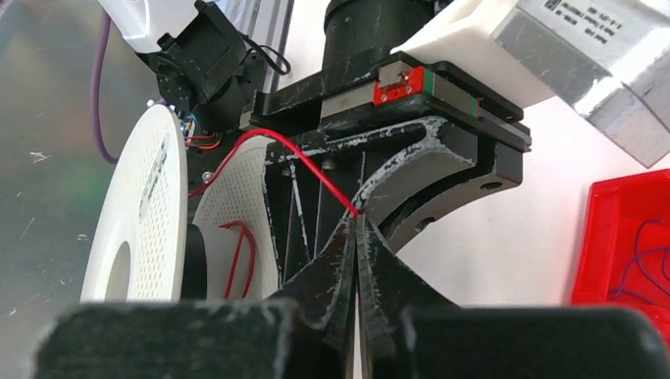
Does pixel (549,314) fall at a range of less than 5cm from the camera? Yep
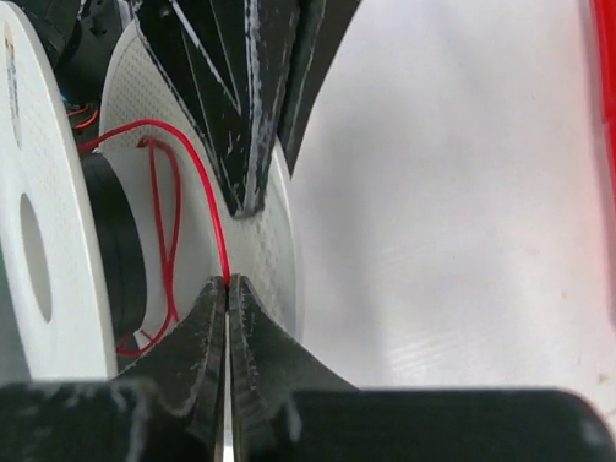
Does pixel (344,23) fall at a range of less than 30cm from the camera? Yep
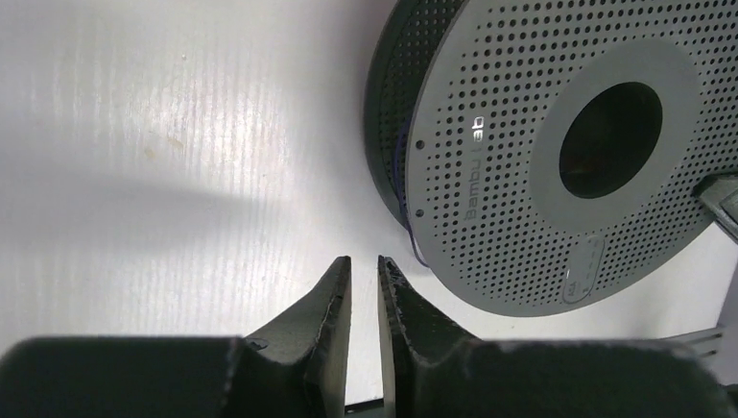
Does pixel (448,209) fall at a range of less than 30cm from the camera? Yep
